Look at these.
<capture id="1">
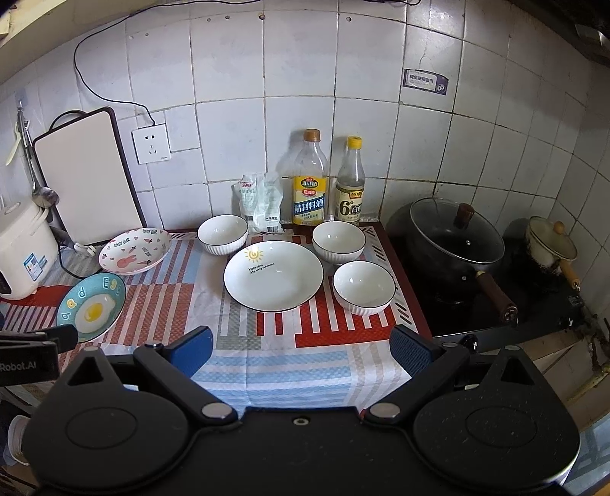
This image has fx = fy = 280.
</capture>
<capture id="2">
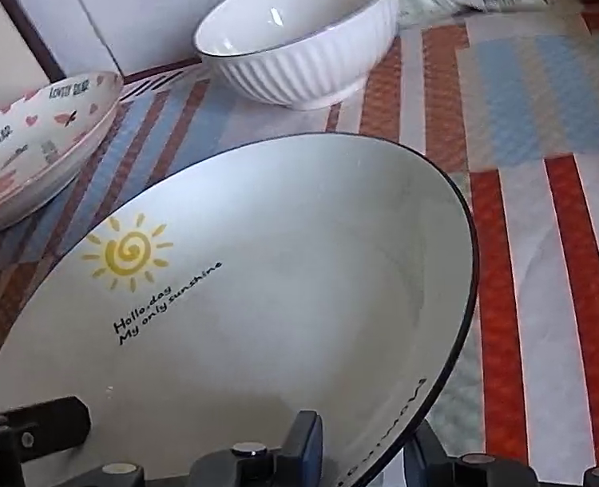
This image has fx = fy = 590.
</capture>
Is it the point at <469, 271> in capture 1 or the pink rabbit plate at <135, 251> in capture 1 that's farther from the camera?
the pink rabbit plate at <135, 251> in capture 1
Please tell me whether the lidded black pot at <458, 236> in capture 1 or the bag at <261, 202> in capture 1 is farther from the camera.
the bag
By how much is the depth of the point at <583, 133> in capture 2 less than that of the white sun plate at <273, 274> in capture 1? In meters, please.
0.356 m
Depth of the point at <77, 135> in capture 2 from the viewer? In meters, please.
roughly 0.415 m
